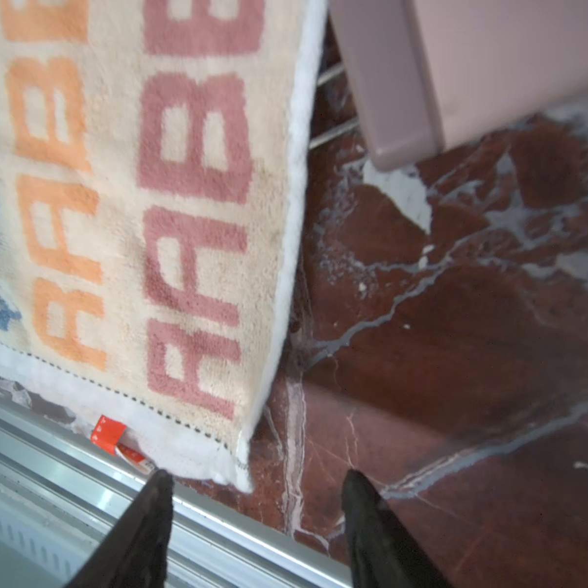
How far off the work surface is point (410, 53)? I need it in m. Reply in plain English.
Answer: Measured up from the work surface, point (410, 53) is at 0.027 m.
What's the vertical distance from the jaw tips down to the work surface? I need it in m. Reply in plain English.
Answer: The tool tip's height over the work surface is 0.044 m.
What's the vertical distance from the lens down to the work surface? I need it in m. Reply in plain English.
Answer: The lens's height over the work surface is 0.113 m.
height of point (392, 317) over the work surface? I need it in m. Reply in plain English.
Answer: Relative to the work surface, the height of point (392, 317) is 0.000 m.
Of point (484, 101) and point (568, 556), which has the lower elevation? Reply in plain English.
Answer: The one that's lower is point (568, 556).
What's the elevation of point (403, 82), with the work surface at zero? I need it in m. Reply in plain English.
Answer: Point (403, 82) is 0.027 m above the work surface.
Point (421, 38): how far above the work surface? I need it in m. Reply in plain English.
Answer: Measured up from the work surface, point (421, 38) is at 0.028 m.
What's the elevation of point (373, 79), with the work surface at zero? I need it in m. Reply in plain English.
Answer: Measured up from the work surface, point (373, 79) is at 0.025 m.
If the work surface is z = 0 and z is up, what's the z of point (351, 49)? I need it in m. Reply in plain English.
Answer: Point (351, 49) is 0.025 m above the work surface.
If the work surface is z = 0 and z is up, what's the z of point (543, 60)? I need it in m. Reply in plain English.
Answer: Point (543, 60) is 0.029 m above the work surface.
